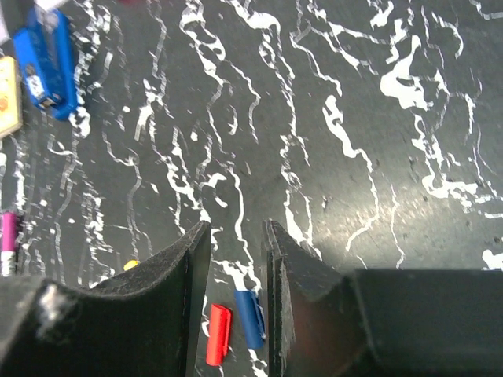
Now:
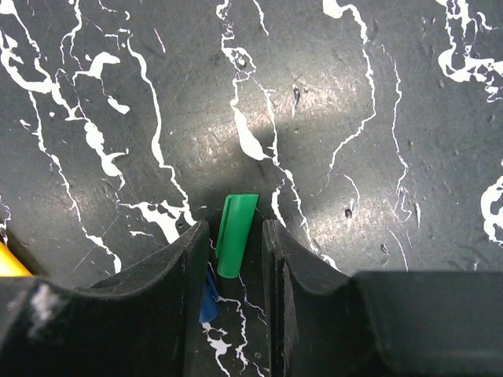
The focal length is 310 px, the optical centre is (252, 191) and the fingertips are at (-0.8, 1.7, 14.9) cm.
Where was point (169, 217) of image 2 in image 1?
[239, 273]
